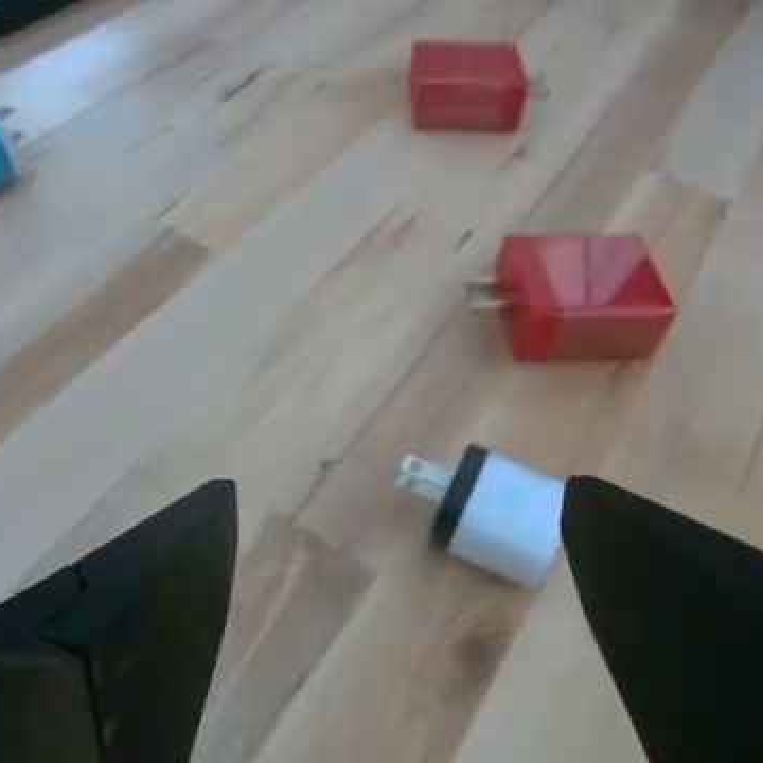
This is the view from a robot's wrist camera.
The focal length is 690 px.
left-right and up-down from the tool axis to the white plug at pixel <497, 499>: Right 3.3 centimeters / down 4.3 centimeters.
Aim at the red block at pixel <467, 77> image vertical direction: Up.
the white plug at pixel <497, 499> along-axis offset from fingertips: 8.1 centimeters.
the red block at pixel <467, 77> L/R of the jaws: Right.
